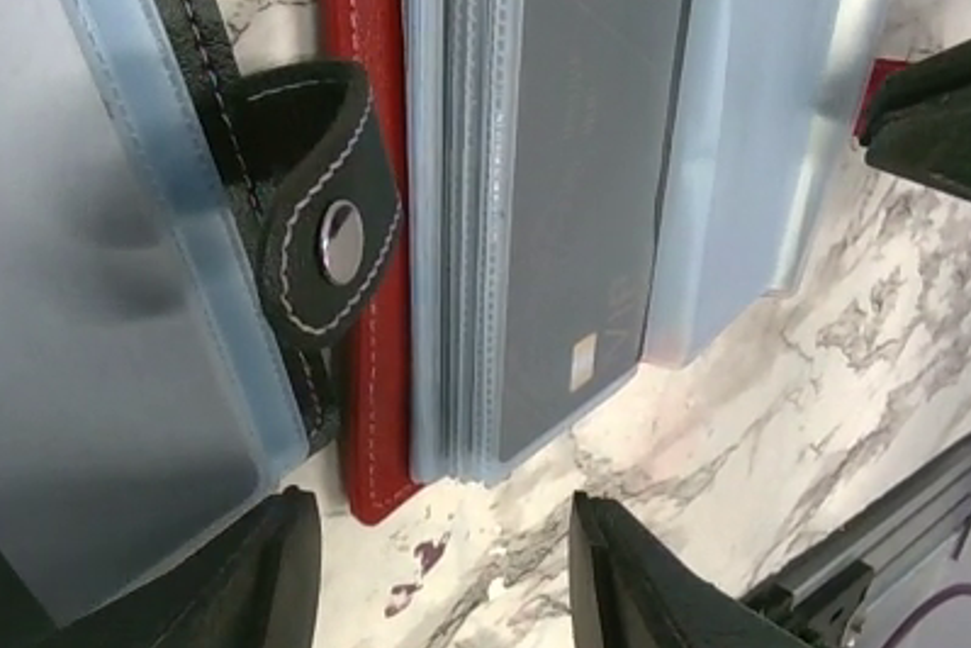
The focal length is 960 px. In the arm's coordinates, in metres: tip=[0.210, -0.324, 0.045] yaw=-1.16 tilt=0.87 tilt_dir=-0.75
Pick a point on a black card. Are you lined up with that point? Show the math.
Black card: at (604, 23)
Where the gripper would land if lowered straight down: (330, 447)
Error right in the image ≈ 0.052 m
Error up in the image ≈ 0.064 m
Image right, in the arm's axes = (cos(yaw), sin(yaw)) = (cos(-1.16), sin(-1.16)) = (0.399, -0.917)
Image up, in the arm's axes = (-sin(yaw), cos(yaw)) = (0.917, 0.399)
Move = error right × image right + error up × image up = 0.052 × (0.399, -0.917) + 0.064 × (0.917, 0.399) = (0.079, -0.022) m
Target = tip + move = (0.210, -0.324) + (0.079, -0.022) = (0.289, -0.346) m
Length of the move = √(0.079² + (-0.022)²) = 0.082 m
Lined up (within 0.02 m)? 0.082 ≥ 0.02, so no
